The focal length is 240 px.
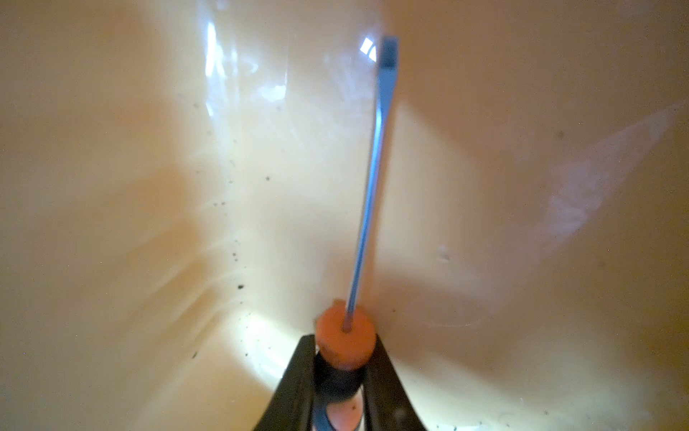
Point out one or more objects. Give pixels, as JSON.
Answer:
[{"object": "screwdriver", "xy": [370, 179]}]

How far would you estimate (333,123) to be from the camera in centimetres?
6.1

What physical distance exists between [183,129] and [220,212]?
2.5 centimetres

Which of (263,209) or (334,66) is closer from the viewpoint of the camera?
(334,66)

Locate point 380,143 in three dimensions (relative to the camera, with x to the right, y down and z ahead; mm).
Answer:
(10, -16, 60)

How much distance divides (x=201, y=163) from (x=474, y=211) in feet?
0.247

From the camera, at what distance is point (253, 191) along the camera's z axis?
2.86 inches

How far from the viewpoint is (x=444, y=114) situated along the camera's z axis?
0.056 metres

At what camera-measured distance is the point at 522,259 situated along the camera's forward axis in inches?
2.69

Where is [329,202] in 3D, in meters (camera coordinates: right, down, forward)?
(-0.003, -0.003, 0.072)

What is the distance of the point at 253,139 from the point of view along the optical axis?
0.064m

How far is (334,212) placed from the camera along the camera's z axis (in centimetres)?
7.3

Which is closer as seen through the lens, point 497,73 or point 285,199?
point 497,73

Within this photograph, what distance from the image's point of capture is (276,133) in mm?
62

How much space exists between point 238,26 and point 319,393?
0.101m

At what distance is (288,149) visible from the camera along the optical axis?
6.4 centimetres

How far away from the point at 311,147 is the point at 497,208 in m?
0.051
